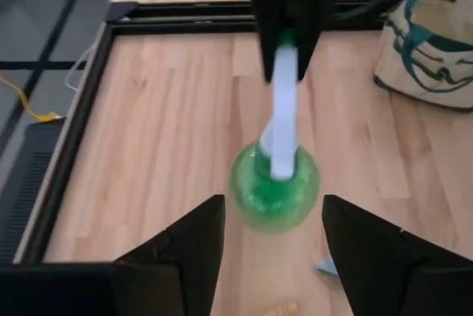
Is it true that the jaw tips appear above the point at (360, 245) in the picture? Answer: Yes.
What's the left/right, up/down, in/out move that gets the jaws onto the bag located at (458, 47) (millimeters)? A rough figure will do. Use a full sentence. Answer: The arm brings its fingertips to the bag located at (458, 47) by translating the gripper 259 millimeters right, 68 millimeters up and 296 millimeters forward.
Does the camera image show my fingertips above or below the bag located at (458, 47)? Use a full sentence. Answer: The fingertips appear below the bag located at (458, 47) in the camera image.
